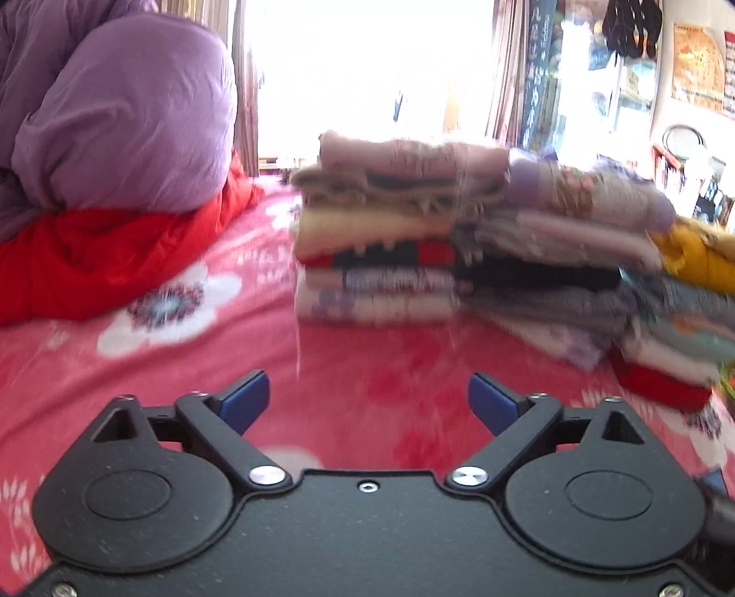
1. The red quilt seen at [92, 257] — depth?
The depth is 38.2 centimeters.
2. Say the depth of the purple duvet seen at [120, 120].
It's about 31.9 centimeters away.
3. Range to the spot at [658, 376]?
Somewhere near 33.6 centimeters.
4. How far are the purple duvet seen at [120, 120] and the pink flowered blanket seen at [359, 368] from each other?
~45.0 centimeters
5. what depth is the pink flowered blanket seen at [359, 368] at
37.0 centimeters or so.
6. depth check: the spot at [570, 391] vs the spot at [365, 33], which is farther
The spot at [365, 33] is further away.
7. depth from camera for the spot at [109, 245]
I'd say 40.1 centimeters.
8. The spot at [490, 45] or the spot at [397, 303]: which one is farther away from the camera?
The farther one is the spot at [490, 45].
